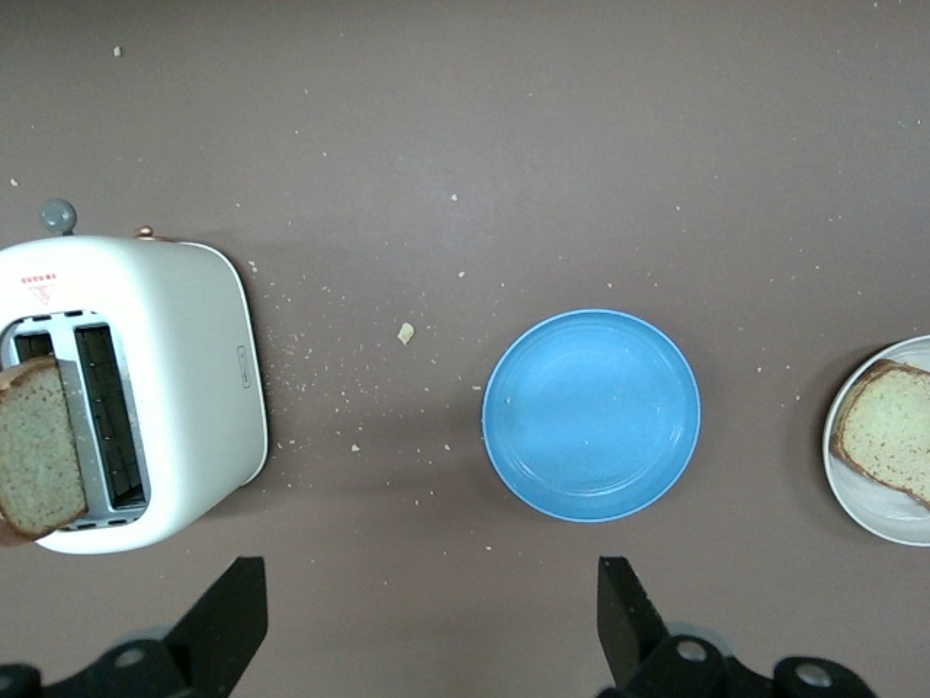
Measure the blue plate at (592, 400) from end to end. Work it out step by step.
True size ≈ 19.8 cm
Endpoints: (483, 415), (699, 415)
Size in the image = 699 - 483 = 216 px
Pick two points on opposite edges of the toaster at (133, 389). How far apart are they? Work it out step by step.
True size ≈ 21.2 cm
Endpoints: (107, 237), (160, 540)
Size in the image = √((160 - 107)² + (540 - 237)²) = 308 px
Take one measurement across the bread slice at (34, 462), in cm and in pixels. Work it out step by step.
True size ≈ 10.8 cm
Endpoints: (16, 366), (48, 533)
Size in the image = √((48 - 16)² + (533 - 366)²) = 170 px
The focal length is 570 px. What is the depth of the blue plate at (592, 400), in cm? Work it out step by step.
Depth = focal length × true size / size in the image = 570 × 19.8 / 216 = 52.2 cm
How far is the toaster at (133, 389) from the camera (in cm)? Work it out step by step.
Depth = focal length × true size / size in the image = 570 × 21.2 / 308 = 39.2 cm
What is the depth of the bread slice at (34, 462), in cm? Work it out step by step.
Depth = focal length × true size / size in the image = 570 × 10.8 / 170 = 36.2 cm
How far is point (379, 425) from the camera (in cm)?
54.3
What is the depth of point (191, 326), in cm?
41.4
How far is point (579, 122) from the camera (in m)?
0.504
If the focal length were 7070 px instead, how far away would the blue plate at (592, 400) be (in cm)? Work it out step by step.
Depth = focal length × true size / size in the image = 7070 × 19.8 / 216 = 648.1 cm
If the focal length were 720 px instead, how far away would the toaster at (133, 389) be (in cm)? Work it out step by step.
Depth = focal length × true size / size in the image = 720 × 21.2 / 308 = 49.6 cm
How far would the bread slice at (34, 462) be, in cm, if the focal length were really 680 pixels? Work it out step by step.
Depth = focal length × true size / size in the image = 680 × 10.8 / 170 = 43.2 cm
